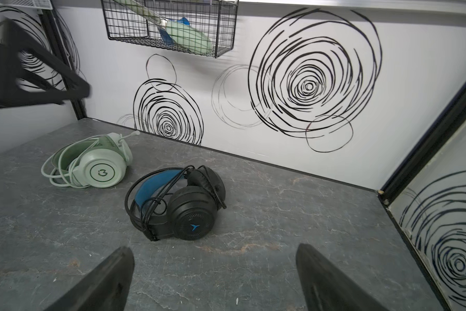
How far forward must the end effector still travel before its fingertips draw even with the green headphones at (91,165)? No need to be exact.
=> 289 mm
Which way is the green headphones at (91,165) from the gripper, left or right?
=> left
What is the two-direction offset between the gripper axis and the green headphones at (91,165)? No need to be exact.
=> 278 mm to the left, 117 mm down
